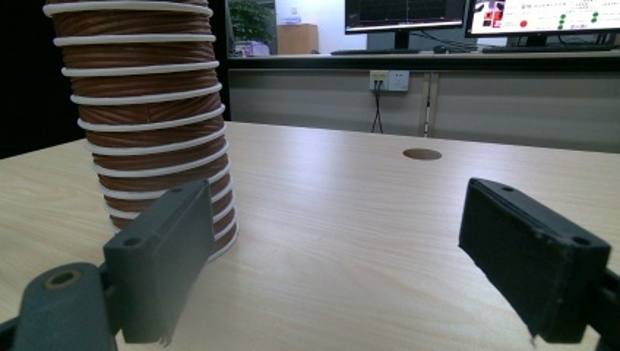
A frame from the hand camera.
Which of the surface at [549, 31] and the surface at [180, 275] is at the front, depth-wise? surface at [180, 275]
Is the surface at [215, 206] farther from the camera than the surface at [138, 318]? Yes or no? Yes.
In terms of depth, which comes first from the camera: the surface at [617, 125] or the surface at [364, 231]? surface at [364, 231]
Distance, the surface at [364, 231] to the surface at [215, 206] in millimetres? 115
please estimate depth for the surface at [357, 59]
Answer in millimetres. 1386
